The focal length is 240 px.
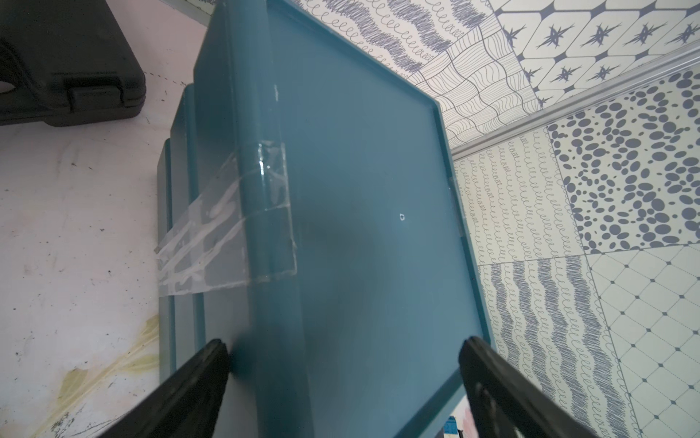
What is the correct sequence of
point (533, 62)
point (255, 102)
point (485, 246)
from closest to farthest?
1. point (255, 102)
2. point (533, 62)
3. point (485, 246)

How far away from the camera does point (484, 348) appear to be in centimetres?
8.6

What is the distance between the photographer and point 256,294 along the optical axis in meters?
0.078

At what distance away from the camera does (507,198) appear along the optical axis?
0.702 m

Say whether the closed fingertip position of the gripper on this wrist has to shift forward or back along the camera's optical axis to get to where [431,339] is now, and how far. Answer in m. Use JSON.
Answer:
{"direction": "forward", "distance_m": 0.049}

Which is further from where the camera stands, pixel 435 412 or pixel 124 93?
pixel 124 93

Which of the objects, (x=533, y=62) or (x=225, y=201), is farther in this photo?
(x=533, y=62)

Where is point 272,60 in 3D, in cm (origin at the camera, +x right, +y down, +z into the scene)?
(-3.0, -6.0, 10.2)

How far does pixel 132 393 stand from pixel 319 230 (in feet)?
0.794

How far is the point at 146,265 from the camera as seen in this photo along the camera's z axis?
0.771 feet

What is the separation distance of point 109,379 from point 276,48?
274 millimetres

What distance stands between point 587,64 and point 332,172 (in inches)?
27.28

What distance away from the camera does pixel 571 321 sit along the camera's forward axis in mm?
573

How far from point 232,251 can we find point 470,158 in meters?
0.852

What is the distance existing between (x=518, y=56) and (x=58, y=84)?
64.7 cm

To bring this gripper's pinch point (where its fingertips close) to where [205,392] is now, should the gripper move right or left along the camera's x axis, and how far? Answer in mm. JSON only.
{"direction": "left", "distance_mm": 46}

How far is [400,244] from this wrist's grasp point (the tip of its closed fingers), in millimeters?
68

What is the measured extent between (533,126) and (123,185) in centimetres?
86.3

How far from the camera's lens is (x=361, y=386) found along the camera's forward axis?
0.103m

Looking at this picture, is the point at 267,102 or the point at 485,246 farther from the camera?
the point at 485,246

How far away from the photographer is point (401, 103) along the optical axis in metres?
0.185

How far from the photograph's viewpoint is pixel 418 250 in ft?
0.512

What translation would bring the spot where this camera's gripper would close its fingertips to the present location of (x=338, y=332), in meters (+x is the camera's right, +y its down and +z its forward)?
(-0.003, -0.004, 0.007)

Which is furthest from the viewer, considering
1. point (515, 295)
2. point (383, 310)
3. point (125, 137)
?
point (515, 295)

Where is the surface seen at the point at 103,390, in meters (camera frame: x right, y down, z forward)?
(-0.197, 0.135, 0.200)

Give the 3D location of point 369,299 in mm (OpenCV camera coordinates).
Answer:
(12, 39, 118)

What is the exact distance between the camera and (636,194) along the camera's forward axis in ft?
1.711
